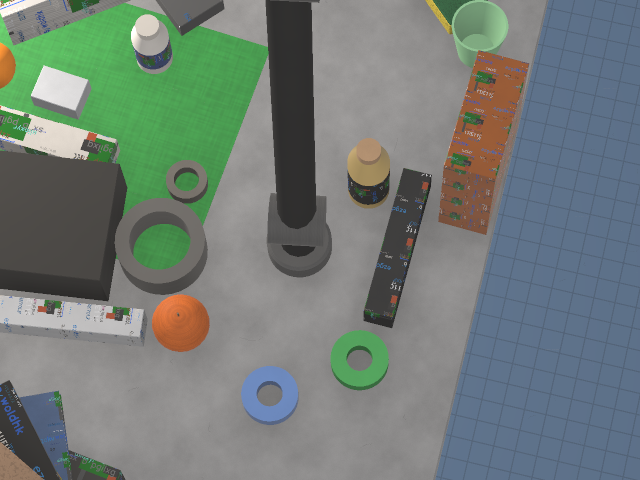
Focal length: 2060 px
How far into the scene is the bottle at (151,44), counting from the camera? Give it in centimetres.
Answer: 259 centimetres.
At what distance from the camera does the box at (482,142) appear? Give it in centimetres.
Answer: 240 centimetres.
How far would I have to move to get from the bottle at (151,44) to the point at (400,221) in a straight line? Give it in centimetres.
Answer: 39 centimetres.
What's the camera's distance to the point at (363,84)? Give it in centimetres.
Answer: 265 centimetres.
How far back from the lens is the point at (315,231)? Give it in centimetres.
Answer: 245 centimetres.
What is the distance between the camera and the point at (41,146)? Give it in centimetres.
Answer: 259 centimetres.
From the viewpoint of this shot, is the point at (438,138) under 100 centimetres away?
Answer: No.
